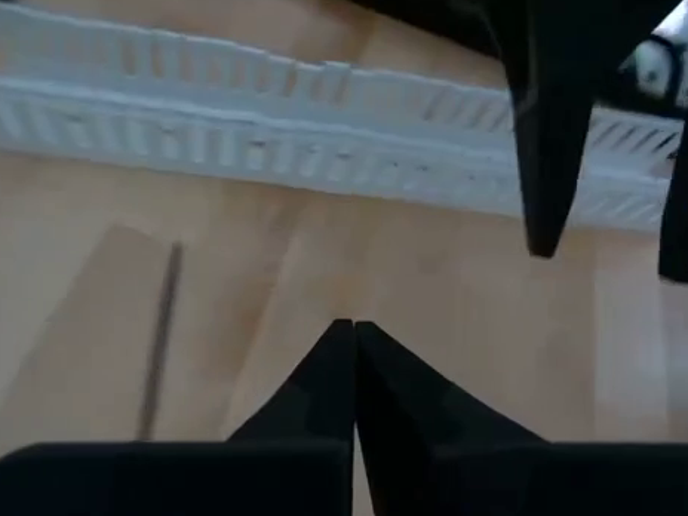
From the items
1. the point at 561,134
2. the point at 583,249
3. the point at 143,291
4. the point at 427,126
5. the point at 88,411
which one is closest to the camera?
the point at 561,134

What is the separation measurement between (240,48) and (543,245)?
16.6 centimetres

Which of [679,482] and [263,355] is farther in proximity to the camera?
[263,355]

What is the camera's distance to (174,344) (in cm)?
20.3

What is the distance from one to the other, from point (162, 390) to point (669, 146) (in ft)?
0.968

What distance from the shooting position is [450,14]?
32.8cm

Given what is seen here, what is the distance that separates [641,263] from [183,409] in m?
0.267

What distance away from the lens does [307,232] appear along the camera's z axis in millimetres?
244

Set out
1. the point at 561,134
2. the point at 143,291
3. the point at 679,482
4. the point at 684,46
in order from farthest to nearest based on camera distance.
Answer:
the point at 684,46 > the point at 143,291 > the point at 561,134 > the point at 679,482

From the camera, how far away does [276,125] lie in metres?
0.217

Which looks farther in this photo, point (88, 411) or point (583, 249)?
point (583, 249)

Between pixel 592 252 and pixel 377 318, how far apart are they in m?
0.141

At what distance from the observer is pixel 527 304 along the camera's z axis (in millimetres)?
261

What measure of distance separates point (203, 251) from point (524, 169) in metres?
0.152

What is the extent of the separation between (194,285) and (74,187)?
77mm

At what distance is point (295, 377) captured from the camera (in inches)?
2.94

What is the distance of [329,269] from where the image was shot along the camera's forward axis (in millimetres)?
239

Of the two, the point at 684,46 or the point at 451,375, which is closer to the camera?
the point at 451,375

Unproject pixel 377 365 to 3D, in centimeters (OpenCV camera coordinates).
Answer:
(0.5, 1.8, 8.0)

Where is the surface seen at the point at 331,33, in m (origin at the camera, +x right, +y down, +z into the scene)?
(-0.009, -0.145, 0.311)

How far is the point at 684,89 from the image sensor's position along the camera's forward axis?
34.2 centimetres

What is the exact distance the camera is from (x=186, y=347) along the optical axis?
0.671ft

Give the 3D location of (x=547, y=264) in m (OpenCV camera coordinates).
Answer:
(0.112, 0.004, 0.276)
